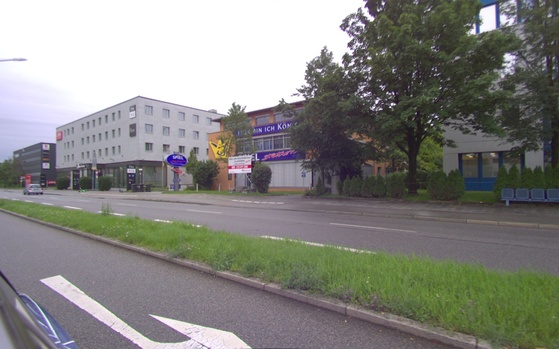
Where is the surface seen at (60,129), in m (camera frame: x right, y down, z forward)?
(-55.27, -11.03, 74.80)

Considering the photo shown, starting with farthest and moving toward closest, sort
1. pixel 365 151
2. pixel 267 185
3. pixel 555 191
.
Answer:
pixel 267 185, pixel 365 151, pixel 555 191

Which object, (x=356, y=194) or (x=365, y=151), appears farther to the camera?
(x=365, y=151)

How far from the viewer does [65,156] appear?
236ft

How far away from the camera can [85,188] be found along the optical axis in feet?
168

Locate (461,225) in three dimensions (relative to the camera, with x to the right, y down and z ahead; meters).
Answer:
(6.46, 1.77, 10.06)

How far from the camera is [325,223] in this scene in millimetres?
10720

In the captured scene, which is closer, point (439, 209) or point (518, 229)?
point (518, 229)

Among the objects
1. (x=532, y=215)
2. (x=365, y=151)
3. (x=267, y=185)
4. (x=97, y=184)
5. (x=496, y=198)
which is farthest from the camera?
(x=97, y=184)

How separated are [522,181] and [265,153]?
24415 mm

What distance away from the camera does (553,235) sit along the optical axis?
7.94 m

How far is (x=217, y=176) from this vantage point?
39.9 m

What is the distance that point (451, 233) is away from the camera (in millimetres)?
8681

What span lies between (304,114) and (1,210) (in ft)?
60.2

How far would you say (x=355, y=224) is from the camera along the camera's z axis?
416 inches

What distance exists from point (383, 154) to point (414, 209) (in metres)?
8.41

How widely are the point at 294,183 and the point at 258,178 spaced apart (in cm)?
793

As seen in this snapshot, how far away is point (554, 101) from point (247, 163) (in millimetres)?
20002

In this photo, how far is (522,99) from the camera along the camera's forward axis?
495 inches

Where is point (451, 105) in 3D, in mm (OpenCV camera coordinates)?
(9577, -3616, 15810)

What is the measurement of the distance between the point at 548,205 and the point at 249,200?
16789mm

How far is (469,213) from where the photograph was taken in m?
12.2

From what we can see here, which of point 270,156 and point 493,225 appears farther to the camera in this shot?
point 270,156
